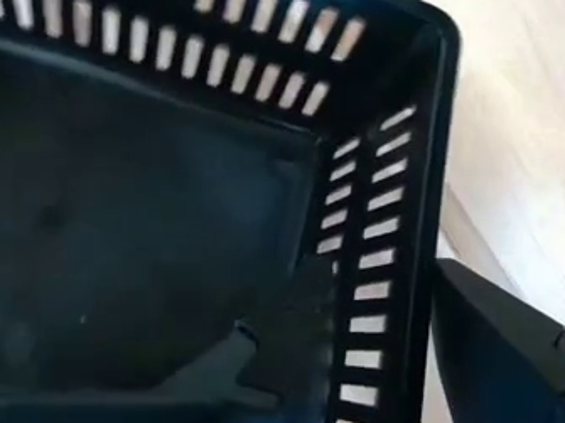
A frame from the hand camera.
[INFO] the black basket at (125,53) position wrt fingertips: left: 3.3 in, up: 1.4 in and forward: 3.7 in
